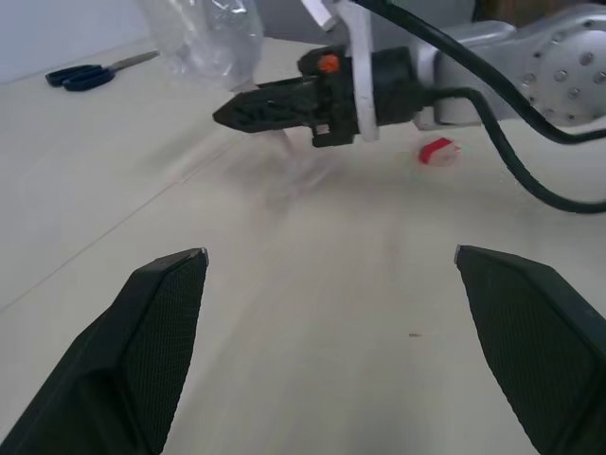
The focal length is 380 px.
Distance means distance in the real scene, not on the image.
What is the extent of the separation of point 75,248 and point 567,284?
28.5 cm

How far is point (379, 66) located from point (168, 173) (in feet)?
0.68

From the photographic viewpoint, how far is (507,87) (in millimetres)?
189

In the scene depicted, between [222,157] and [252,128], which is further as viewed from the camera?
[222,157]

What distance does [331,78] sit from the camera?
0.22 metres

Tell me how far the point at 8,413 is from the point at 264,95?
222 mm

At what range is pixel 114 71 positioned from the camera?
0.55 metres

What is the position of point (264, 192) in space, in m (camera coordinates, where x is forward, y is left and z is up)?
(0.304, 0.031, 0.030)

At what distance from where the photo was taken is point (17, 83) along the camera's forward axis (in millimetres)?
522

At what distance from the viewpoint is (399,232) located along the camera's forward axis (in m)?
0.26

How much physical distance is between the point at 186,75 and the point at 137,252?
0.411 ft

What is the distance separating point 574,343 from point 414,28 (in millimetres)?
164

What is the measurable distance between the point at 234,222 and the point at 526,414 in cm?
23.1

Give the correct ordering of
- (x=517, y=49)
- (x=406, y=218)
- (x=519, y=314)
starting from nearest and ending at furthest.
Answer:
(x=519, y=314) → (x=517, y=49) → (x=406, y=218)

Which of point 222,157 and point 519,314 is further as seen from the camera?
point 222,157

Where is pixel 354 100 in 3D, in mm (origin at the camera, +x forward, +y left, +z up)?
(220, -31, 77)

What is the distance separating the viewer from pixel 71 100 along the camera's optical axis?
1.556 ft

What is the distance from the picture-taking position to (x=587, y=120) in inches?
8.14

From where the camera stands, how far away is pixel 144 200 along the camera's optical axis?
303 millimetres

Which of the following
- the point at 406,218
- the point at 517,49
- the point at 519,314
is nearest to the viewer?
the point at 519,314

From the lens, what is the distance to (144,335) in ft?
0.21

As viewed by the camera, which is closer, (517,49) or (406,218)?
(517,49)

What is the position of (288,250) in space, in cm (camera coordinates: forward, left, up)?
(25.3, 1.0, -1.4)
